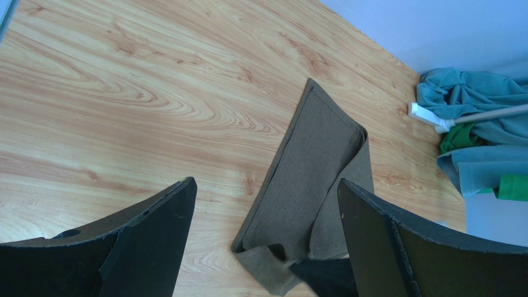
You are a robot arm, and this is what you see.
Is the separation between the cloth seen at (290, 232) and the tool tip below 20 cm? (Y/N) N.
